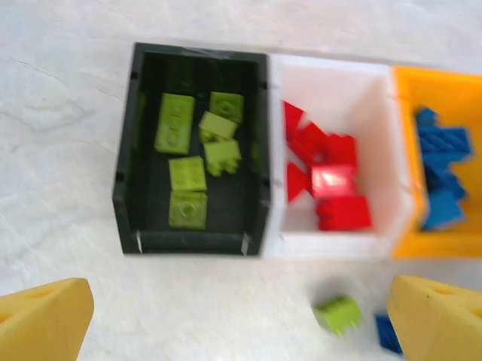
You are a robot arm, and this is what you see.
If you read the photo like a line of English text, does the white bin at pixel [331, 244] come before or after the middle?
after
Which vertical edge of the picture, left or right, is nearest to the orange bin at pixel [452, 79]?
right
